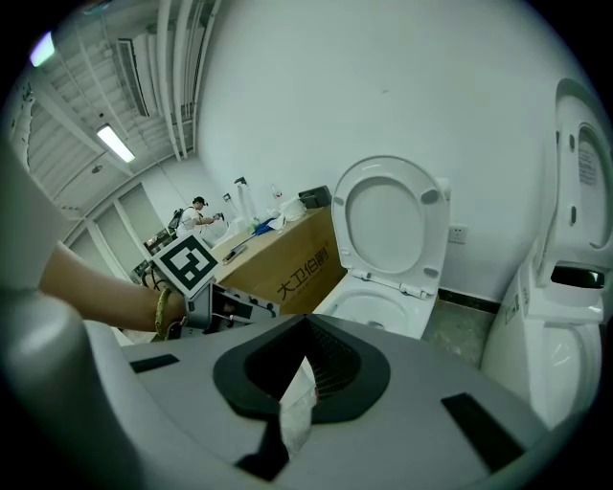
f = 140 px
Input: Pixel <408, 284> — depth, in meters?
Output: It's roughly 0.399m from the lens.
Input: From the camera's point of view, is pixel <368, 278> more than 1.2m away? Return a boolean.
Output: False
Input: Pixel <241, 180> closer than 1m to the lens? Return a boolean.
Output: False
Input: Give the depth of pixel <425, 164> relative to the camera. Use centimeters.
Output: Looks like 40.7cm.
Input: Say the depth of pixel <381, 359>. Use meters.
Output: 0.050m.
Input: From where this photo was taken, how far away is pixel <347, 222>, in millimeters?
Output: It's 482mm away.
